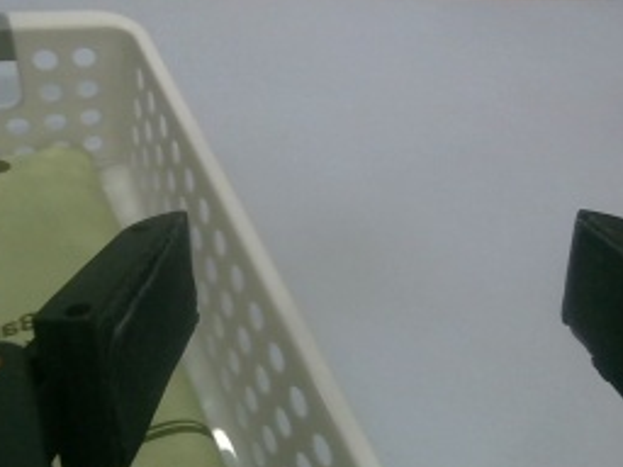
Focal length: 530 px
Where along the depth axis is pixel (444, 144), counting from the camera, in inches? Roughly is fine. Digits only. 13
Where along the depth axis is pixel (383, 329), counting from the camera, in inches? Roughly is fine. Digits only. 10
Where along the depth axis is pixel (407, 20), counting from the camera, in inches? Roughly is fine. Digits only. 17
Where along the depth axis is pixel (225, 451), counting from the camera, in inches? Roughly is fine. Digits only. 8
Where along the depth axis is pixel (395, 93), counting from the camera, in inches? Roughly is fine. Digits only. 14
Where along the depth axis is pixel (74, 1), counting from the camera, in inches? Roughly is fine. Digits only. 13
